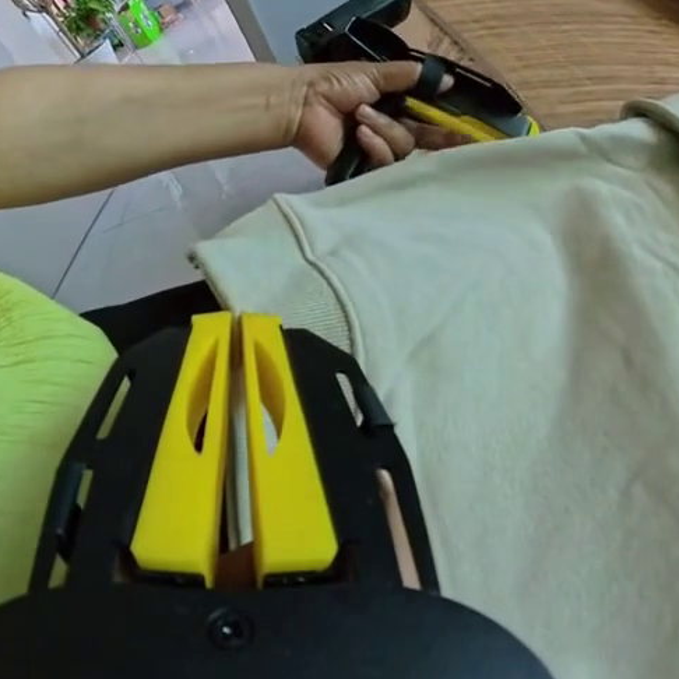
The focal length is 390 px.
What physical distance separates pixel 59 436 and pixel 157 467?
96 millimetres

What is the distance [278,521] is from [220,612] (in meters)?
0.021

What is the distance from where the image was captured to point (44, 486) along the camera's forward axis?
0.365 ft

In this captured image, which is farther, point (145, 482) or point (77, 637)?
point (145, 482)

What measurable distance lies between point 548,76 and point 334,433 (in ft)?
1.399

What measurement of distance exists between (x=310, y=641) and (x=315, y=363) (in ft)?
0.211

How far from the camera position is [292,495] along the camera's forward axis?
6.9cm

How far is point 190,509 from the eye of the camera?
62mm

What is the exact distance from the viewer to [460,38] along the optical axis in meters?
0.380

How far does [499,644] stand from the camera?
4.8 cm

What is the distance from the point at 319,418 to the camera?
3.33 inches

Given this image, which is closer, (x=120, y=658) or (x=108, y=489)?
(x=120, y=658)

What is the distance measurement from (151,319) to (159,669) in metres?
0.205

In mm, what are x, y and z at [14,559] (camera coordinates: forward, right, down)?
(89, -106, 79)

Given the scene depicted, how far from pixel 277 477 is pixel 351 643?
0.034 m

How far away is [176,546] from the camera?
0.184 ft

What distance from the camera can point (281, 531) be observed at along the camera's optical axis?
63 mm

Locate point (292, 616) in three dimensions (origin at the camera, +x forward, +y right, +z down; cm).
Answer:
(4.7, -0.4, 3.9)

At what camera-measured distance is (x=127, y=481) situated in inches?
2.47

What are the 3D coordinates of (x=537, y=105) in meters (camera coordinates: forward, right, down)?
(0.300, 0.188, -0.202)
